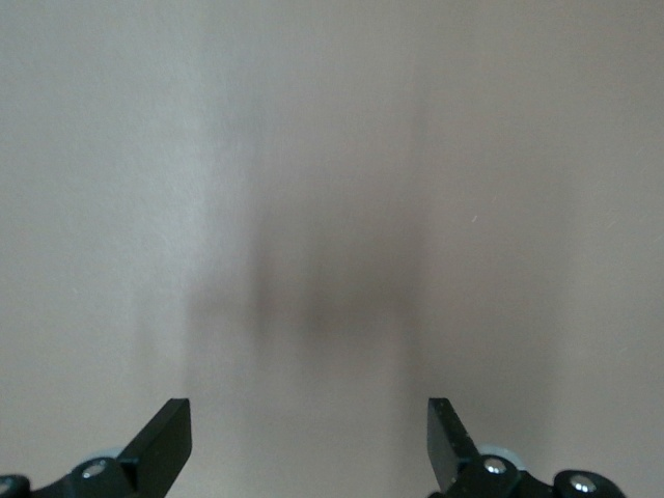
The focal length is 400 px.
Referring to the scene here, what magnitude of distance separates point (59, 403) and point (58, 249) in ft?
0.28

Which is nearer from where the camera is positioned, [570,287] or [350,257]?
[350,257]

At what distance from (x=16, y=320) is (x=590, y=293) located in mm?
362

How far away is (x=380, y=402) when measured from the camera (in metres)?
0.26

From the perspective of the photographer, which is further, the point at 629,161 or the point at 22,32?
the point at 629,161

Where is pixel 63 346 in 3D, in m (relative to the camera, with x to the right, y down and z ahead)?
(-0.151, 0.052, 0.222)

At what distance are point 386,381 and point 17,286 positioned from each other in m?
0.22

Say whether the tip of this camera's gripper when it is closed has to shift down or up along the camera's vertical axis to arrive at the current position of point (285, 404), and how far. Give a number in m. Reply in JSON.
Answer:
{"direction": "down", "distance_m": 0.031}

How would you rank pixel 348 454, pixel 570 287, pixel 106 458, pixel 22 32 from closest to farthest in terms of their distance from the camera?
pixel 106 458 < pixel 22 32 < pixel 348 454 < pixel 570 287

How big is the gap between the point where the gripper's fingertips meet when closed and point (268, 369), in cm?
8.7

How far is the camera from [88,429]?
0.749ft

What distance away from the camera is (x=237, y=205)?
0.23 meters

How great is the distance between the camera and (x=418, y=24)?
0.802 feet

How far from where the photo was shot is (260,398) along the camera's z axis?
246mm

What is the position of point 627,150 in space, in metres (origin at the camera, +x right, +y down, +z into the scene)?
(0.205, -0.072, 0.280)

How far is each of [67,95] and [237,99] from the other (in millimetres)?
88

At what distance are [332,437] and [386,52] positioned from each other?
0.24 m

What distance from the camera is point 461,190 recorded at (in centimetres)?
25.9

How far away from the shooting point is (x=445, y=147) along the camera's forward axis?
0.836ft

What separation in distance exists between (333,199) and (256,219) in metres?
0.05

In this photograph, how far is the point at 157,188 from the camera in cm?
22.4

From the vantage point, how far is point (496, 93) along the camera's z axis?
0.847 feet

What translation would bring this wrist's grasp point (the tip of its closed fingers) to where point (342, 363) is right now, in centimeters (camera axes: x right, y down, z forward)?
(1.5, 0.7, 9.0)

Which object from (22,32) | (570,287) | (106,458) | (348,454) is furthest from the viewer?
(570,287)

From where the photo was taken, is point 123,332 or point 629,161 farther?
point 629,161

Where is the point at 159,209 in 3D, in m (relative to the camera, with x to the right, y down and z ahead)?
(-0.099, -0.025, 0.226)

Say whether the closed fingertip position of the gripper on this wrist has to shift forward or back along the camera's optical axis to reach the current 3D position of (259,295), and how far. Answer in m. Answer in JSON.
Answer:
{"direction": "forward", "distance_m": 0.076}
